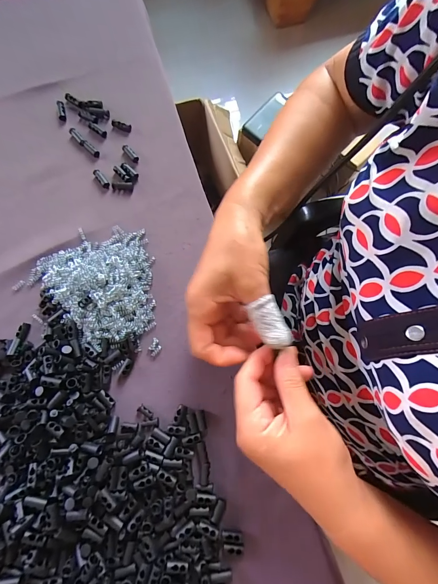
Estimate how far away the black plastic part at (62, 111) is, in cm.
38.3
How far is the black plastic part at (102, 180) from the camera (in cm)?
36.0
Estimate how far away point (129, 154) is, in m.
0.37
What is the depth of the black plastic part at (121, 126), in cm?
38.1
